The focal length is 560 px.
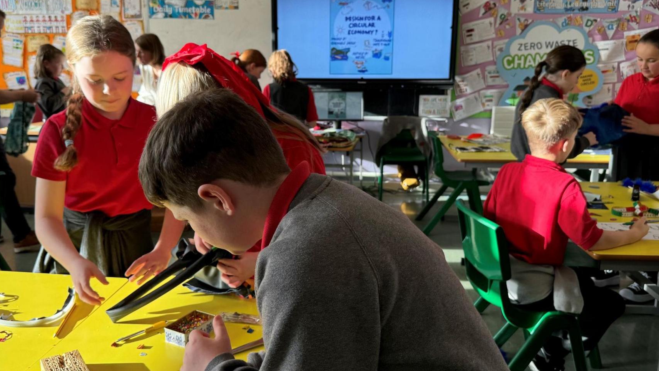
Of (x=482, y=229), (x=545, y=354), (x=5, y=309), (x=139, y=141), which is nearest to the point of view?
(x=5, y=309)

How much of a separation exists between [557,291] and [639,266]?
0.93ft

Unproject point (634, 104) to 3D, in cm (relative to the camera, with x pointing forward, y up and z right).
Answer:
(327, 47, 177)

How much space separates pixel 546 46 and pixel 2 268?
513 centimetres

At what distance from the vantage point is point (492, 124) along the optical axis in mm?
5799

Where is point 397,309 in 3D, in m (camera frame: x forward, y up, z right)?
(0.71, -0.16, 0.09)

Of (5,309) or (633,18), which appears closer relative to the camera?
(5,309)

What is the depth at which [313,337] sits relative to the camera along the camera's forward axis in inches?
26.4

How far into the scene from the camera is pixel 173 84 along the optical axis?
4.05 feet

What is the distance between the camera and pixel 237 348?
46.2 inches

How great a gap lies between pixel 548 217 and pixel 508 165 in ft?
1.00

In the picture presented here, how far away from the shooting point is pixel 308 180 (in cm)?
79

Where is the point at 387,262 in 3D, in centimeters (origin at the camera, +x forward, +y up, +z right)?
(70, -10, 7)

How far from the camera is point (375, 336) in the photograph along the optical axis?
2.28 feet

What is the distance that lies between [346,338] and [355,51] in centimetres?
539

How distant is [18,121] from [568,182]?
376cm

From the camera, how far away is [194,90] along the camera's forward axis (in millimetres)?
1196

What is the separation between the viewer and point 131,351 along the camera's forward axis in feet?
3.80

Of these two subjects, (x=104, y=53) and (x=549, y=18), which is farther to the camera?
(x=549, y=18)

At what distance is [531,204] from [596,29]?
4.33 m

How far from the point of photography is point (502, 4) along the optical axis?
563cm

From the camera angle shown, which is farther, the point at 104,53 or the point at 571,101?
the point at 571,101

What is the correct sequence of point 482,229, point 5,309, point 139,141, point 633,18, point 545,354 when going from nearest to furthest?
point 5,309 < point 139,141 < point 482,229 < point 545,354 < point 633,18
